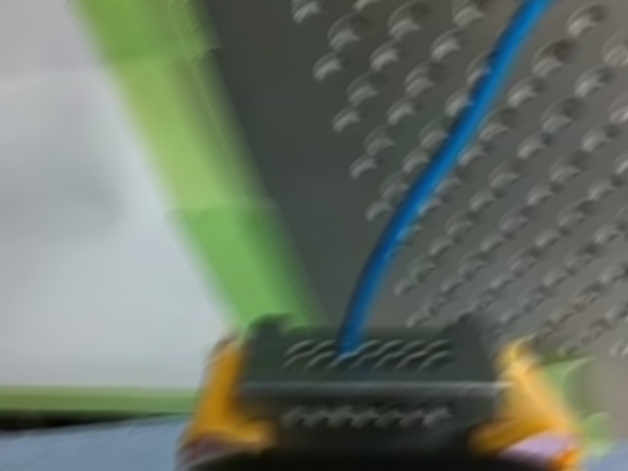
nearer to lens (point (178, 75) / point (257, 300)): point (178, 75)
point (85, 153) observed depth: 31.5 cm
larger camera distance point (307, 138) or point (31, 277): point (31, 277)
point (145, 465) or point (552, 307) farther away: point (145, 465)
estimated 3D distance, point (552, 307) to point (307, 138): 11.9 cm
